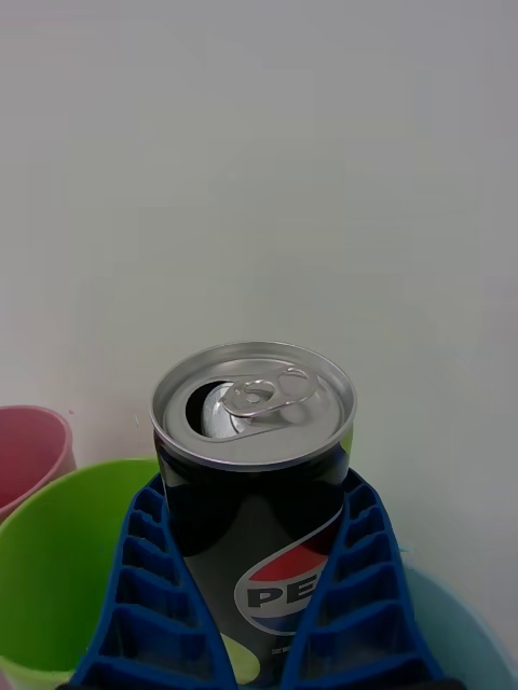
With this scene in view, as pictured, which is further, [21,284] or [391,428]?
[21,284]

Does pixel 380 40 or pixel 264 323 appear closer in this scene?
pixel 380 40

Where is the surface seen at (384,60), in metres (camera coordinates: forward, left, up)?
(0.265, -0.082, 0.182)

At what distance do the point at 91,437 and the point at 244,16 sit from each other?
470 millimetres

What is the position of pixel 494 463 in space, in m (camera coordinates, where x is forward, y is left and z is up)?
(0.326, -0.186, -0.089)

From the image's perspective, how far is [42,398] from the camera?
0.556 meters

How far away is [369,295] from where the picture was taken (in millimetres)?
318

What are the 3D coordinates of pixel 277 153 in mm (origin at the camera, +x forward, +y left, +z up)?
(306, -17, 141)

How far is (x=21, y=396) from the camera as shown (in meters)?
0.569

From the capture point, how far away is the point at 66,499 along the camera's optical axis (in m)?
0.336

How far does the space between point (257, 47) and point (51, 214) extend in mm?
253

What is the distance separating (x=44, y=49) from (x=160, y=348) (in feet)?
0.902

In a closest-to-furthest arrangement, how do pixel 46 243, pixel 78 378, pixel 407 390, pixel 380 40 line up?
pixel 380 40 < pixel 407 390 < pixel 46 243 < pixel 78 378

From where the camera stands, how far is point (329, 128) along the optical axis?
0.289 metres

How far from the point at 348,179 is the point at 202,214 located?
0.394 ft

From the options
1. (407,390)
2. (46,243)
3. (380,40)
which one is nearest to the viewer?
(380,40)

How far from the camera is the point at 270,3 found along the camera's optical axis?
27.5 centimetres

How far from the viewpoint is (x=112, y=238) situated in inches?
15.60

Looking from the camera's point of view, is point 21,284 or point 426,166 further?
point 21,284

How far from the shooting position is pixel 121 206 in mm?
377

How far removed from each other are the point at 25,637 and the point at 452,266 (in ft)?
1.270

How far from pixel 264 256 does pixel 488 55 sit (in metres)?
0.186

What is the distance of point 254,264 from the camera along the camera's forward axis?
0.345m
